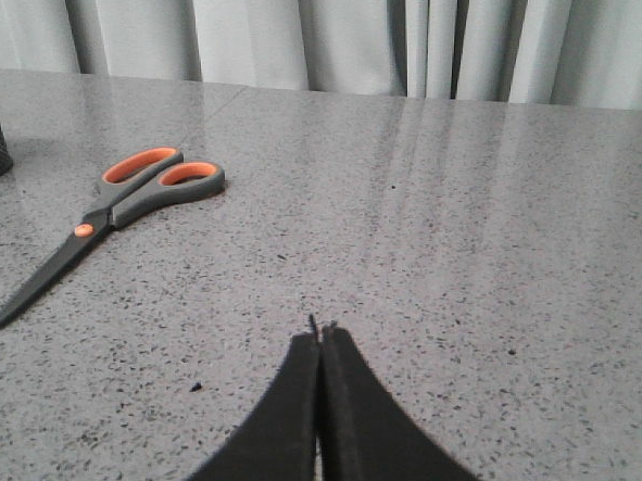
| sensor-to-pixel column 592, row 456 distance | 0.185 m |
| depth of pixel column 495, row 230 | 0.323 m |
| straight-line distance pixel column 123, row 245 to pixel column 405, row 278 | 0.158 m |
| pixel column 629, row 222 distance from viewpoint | 0.335 m |
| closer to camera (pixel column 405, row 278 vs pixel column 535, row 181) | Pixel column 405, row 278 |
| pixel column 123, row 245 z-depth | 0.302 m |
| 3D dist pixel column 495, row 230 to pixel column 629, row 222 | 0.088 m |
